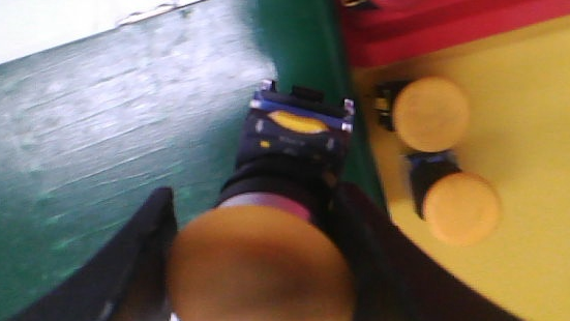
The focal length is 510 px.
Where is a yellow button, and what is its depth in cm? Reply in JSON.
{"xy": [460, 204], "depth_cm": 25.7}
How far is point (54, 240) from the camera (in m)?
0.275
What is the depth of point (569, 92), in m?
0.324
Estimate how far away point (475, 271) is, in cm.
33.4
